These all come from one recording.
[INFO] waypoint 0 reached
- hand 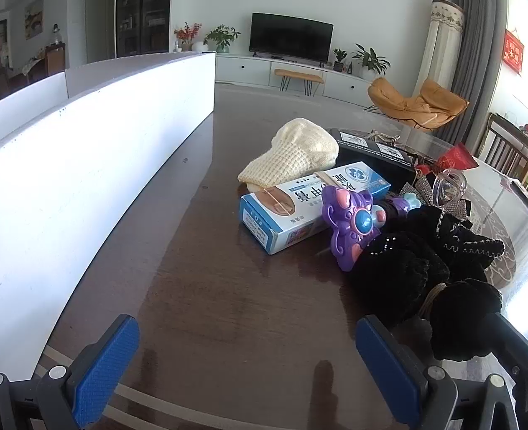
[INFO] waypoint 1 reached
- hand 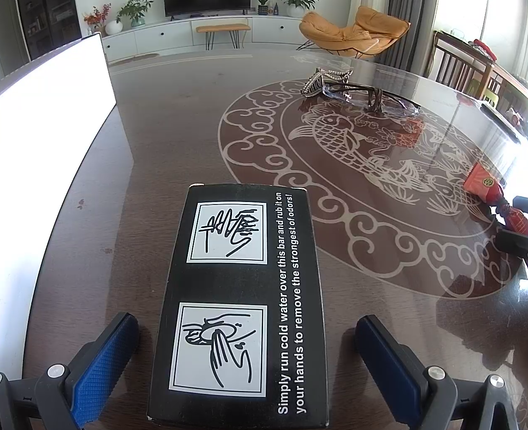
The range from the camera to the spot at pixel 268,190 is 0.123 metres.
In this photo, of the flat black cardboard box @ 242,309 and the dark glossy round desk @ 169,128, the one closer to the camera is the flat black cardboard box.
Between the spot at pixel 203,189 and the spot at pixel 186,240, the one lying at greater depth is the spot at pixel 203,189.
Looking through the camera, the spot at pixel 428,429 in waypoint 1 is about 0.038 metres away.
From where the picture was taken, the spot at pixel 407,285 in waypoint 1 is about 0.129 metres away.
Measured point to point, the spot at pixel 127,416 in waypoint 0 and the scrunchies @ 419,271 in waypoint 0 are 0.175 metres apart.
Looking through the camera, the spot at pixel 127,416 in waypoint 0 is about 0.081 metres away.
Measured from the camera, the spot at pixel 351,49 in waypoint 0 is 2.379 metres away.
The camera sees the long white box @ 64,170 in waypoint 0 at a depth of 0.107 metres.
